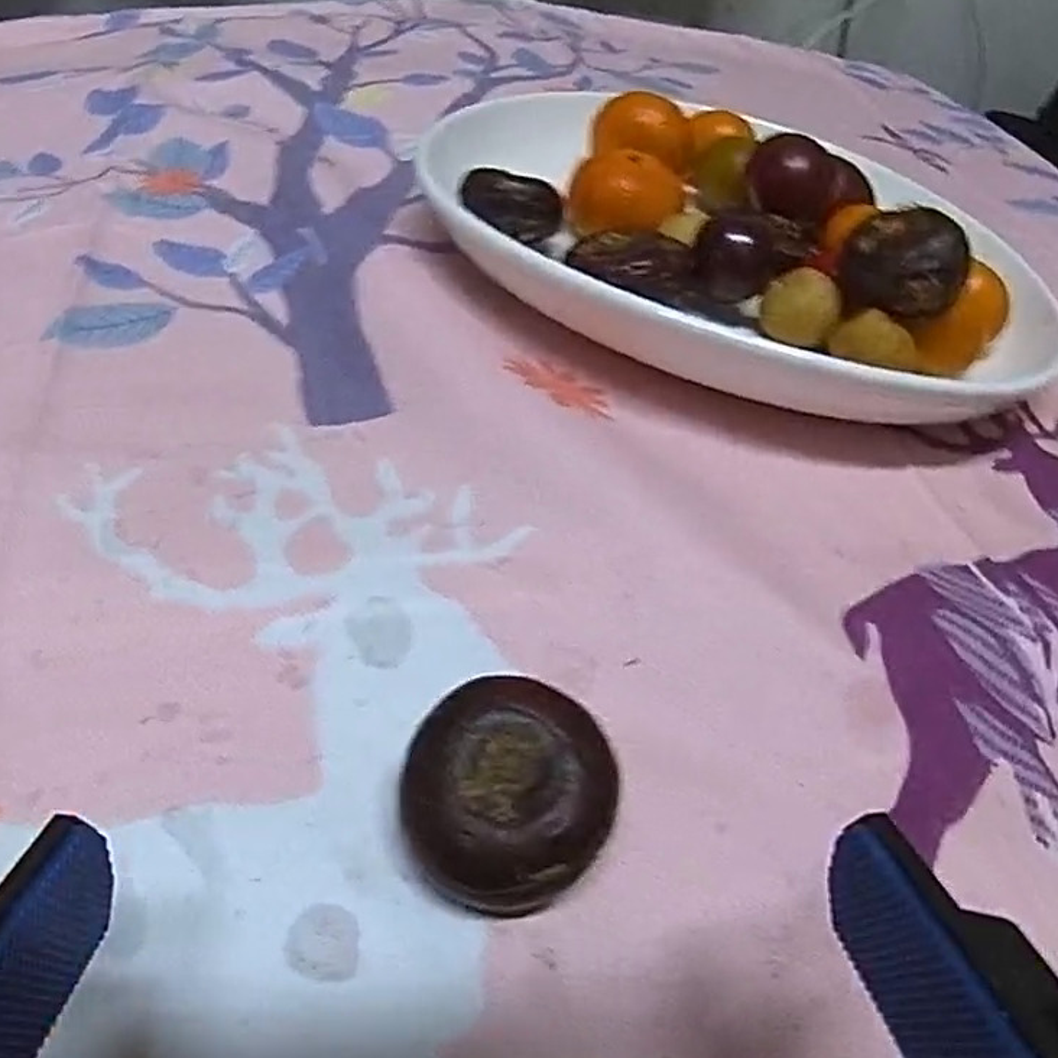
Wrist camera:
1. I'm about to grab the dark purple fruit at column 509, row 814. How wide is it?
about 3.6 cm
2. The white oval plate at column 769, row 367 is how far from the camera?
about 21.8 cm
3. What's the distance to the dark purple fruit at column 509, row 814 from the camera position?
about 13.8 cm
